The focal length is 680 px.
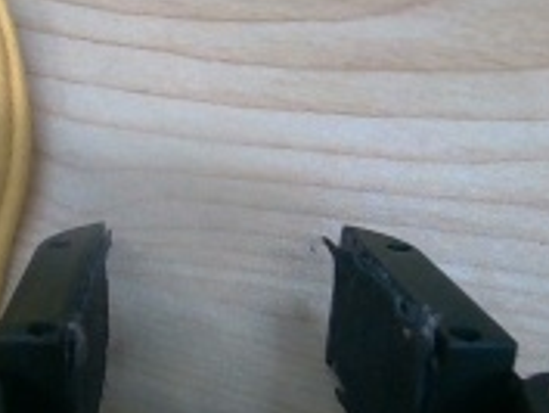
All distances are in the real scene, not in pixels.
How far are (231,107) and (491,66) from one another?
5.6cm

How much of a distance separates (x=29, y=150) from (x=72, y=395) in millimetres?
67

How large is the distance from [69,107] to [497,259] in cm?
8.6

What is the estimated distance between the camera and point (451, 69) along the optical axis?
0.494 ft

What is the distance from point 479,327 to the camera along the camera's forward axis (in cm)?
7.5

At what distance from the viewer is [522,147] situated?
144 millimetres

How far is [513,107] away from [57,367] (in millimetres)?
113

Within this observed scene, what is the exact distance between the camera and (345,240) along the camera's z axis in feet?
0.32

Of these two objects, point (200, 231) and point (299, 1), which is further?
point (299, 1)

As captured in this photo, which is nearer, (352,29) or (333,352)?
(333,352)

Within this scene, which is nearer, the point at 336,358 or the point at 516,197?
the point at 336,358

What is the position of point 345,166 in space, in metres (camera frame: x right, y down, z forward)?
(0.013, -0.008, 0.135)

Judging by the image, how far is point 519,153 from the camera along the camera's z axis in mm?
143

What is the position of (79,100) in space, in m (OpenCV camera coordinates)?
(-0.039, -0.021, 0.133)

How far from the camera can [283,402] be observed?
0.367 feet

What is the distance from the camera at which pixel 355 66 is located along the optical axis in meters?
0.15

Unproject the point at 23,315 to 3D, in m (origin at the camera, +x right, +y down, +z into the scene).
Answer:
(-0.027, 0.012, 0.070)

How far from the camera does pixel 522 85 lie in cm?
15.1

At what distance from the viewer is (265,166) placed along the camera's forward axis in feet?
0.43

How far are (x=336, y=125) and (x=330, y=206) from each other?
0.060ft

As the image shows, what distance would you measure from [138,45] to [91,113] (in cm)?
2.0
